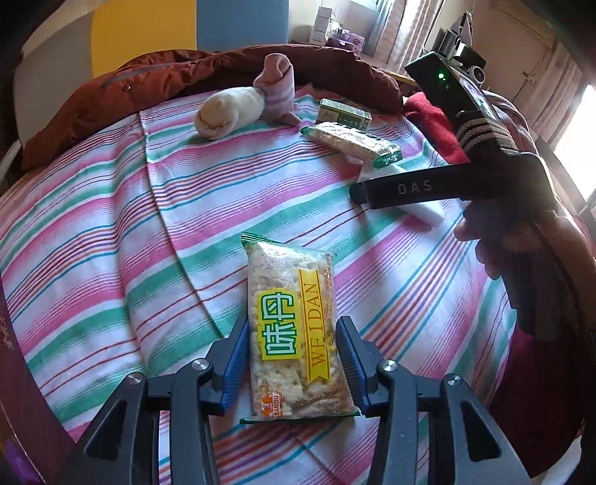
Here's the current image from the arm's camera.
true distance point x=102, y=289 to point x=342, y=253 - 17.6 centimetres
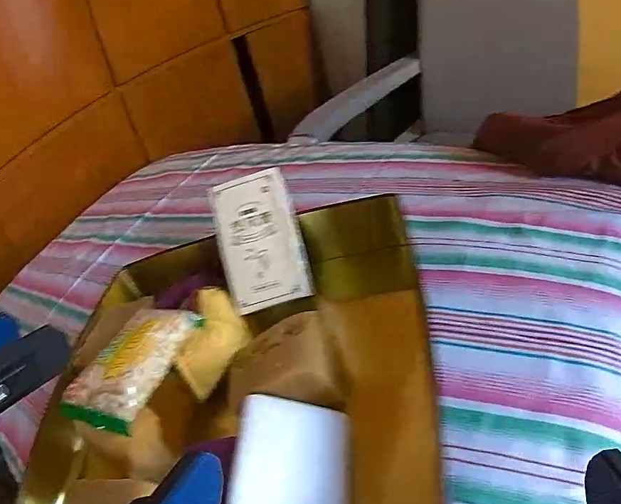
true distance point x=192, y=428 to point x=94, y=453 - 9.4 centimetres
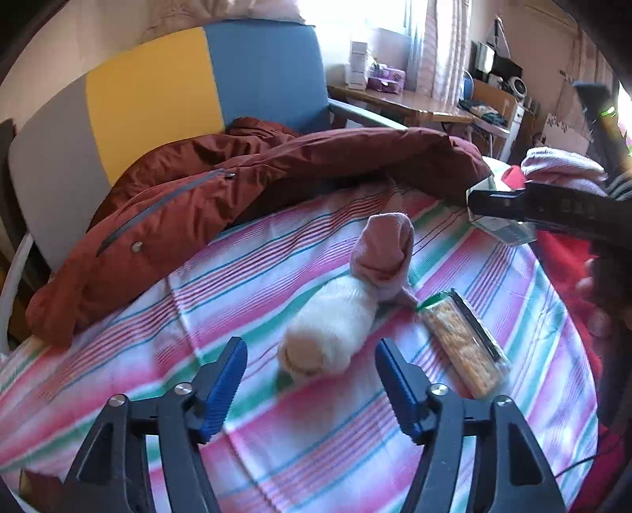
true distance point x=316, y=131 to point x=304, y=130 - 4.7 centimetres
